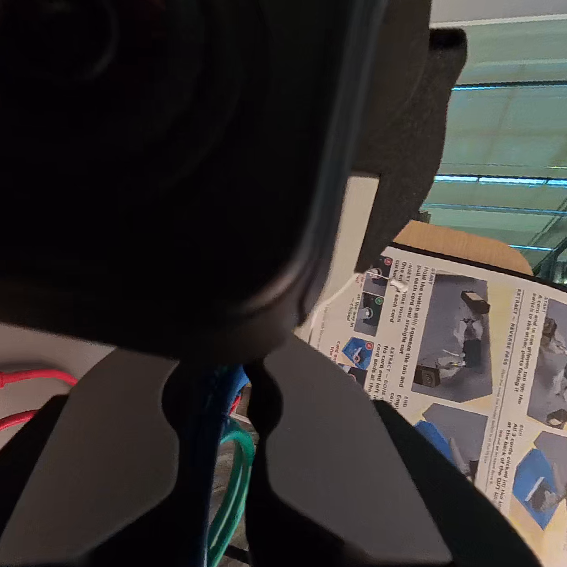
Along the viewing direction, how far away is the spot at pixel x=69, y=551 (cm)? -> Approx. 5.6cm.
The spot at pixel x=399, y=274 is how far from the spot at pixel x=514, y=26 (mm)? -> Approx. 3454mm.
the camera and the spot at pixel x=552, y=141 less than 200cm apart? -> Nope.
